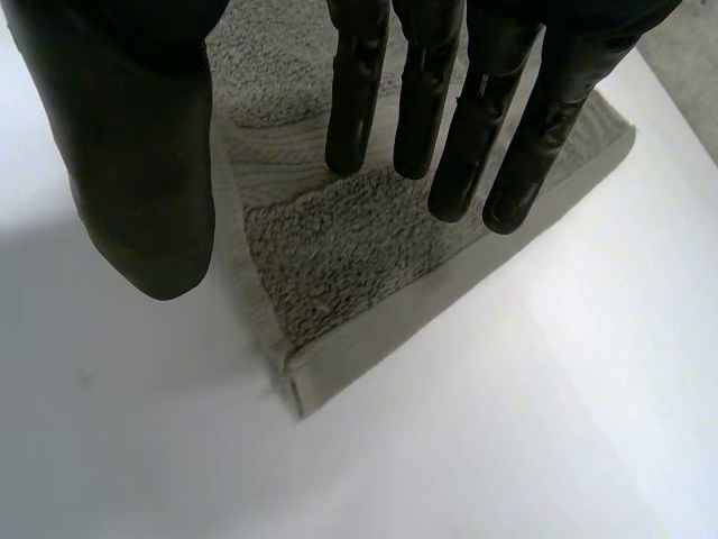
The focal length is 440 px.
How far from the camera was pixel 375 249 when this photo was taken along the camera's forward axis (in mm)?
179

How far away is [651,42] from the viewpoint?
22.80 inches

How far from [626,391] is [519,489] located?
0.108 m

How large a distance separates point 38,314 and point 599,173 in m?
0.355

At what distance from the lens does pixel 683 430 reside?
0.263m

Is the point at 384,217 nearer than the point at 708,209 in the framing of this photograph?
Yes

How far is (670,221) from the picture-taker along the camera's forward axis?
0.385 meters

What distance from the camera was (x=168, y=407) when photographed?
0.407 feet

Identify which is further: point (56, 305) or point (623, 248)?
point (623, 248)

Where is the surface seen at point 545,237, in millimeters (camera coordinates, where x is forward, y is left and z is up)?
(256, -111, 16)

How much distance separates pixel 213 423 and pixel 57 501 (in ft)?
0.130

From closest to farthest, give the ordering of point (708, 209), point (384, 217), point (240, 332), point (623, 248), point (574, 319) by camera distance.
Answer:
point (240, 332) → point (384, 217) → point (574, 319) → point (623, 248) → point (708, 209)

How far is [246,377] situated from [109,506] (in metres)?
0.047

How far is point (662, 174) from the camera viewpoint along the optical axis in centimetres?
43.1

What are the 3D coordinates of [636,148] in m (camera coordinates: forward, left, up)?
(0.417, -0.268, 0.111)

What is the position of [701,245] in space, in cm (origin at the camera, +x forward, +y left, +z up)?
(40.5, -32.1, 1.9)

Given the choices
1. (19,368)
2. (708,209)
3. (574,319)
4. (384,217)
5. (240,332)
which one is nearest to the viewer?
(19,368)

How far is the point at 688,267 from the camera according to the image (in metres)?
0.362

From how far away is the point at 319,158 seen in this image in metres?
0.181

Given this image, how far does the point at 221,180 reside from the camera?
0.503ft

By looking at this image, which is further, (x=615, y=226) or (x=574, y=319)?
(x=615, y=226)

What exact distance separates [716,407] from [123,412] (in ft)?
1.177

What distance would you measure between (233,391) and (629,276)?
276 mm
